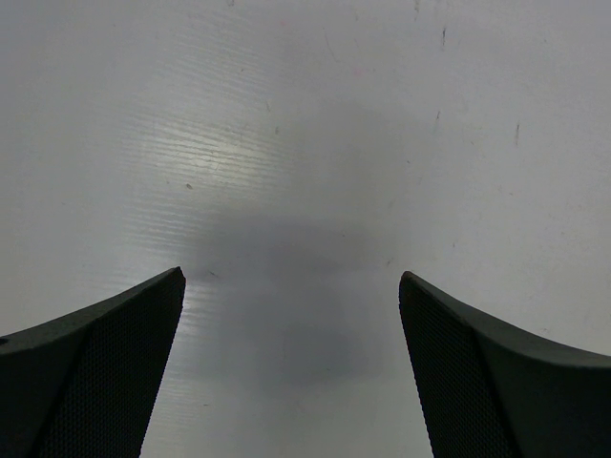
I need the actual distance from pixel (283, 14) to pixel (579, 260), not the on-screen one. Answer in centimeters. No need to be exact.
Approximately 28 centimeters.
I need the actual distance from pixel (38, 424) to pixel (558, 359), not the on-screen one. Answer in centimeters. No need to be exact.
Approximately 10 centimeters.
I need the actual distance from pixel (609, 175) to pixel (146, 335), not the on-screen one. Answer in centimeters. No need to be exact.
Approximately 34 centimeters.
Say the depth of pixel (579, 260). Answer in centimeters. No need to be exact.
Around 29 centimeters.
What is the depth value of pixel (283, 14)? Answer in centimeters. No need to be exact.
It's 23 centimeters away.
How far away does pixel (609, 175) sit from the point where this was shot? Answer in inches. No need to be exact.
About 11 inches.
